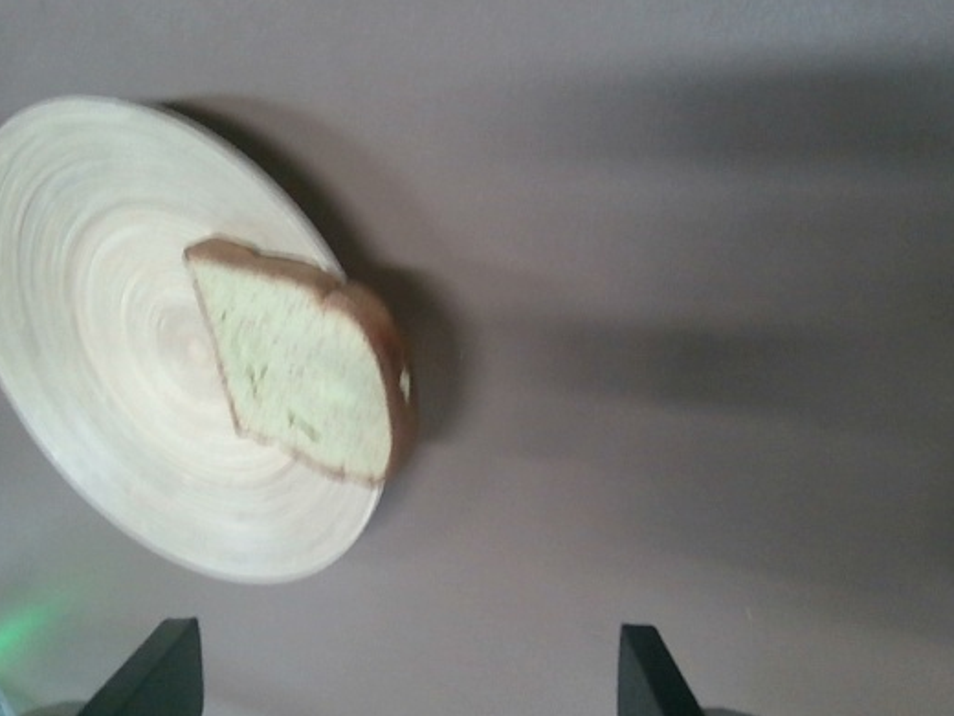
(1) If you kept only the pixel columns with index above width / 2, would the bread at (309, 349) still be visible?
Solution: no
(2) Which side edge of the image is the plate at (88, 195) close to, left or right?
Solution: left
